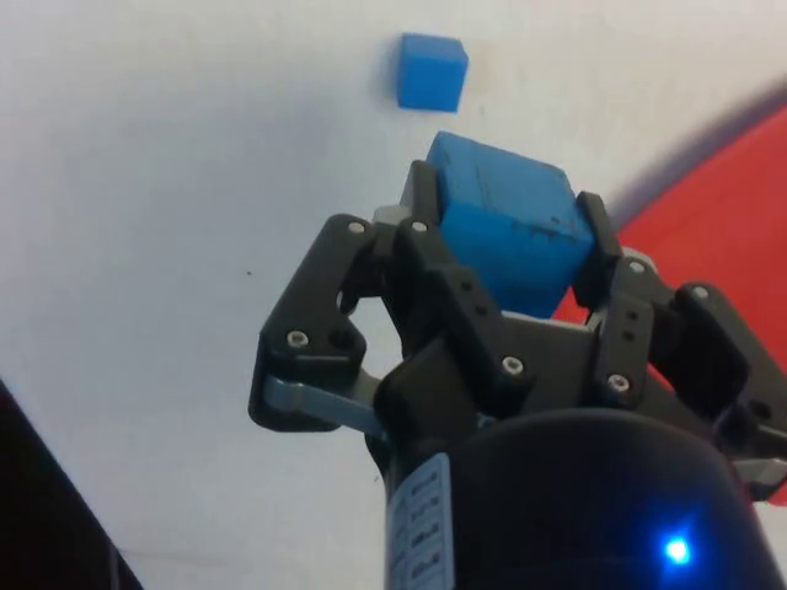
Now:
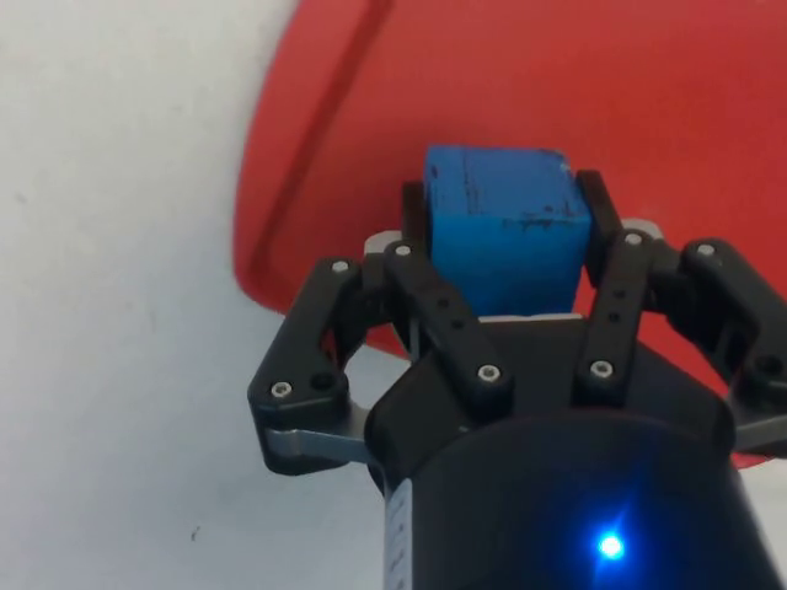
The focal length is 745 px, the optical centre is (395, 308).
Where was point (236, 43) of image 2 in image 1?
[635, 155]
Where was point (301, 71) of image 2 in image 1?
[691, 194]
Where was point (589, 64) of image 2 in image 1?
out of view
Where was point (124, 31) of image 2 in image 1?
[571, 130]
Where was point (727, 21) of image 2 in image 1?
out of view
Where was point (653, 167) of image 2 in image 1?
out of view
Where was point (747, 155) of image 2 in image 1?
out of view
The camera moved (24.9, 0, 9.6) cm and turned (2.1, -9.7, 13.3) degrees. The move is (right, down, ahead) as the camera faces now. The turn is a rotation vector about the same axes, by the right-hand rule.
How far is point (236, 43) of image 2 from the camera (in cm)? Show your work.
Match in image 1: (635, 155)
Lens distortion: small
Without the rotation = (635, 155) rotated by (-2.1, 9.7, -13.3) degrees = (737, 105)
Parallax in x = 737 - 236 = 501 px
Pixels from centre = 737 - 395 = 342 px
Depth = (focal length · move right - pixels from centre · move ahead) / parallax = (745 · 24.9 - 342 · 9.6) / 501 = (18550.5 - 3283.2) / 501 = 15267.3 / 501 = 30.5 cm
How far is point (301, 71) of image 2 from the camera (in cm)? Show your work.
Match in image 1: (691, 194)
Lens distortion: small
Without the rotation = (691, 194) rotated by (-2.1, 9.7, -13.3) degrees = (810, 128)
Parallax in x = 810 - 301 = 509 px
Pixels from centre = 810 - 395 = 415 px
Depth = (focal length · move right - pixels from centre · move ahead) / parallax = (745 · 24.9 - 415 · 9.6) / 509 = (18550.5 - 3984) / 509 = 14566.5 / 509 = 28.6 cm
